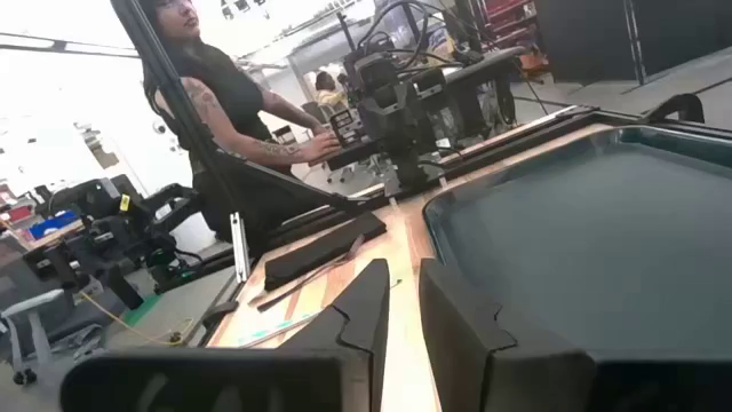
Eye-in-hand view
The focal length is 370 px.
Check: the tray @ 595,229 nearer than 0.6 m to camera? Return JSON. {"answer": true}
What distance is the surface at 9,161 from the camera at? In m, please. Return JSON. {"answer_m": 3.493}
